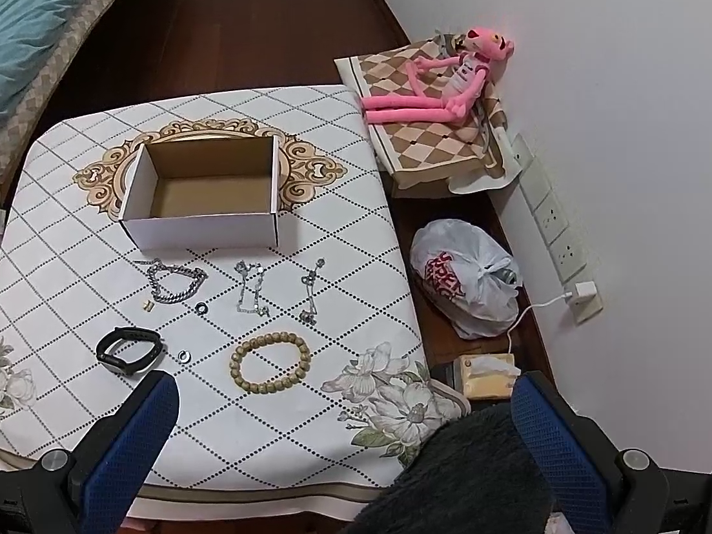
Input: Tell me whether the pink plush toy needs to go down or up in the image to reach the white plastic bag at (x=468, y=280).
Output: down
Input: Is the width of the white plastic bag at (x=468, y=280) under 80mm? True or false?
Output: false
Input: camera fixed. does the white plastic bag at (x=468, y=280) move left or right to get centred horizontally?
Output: left
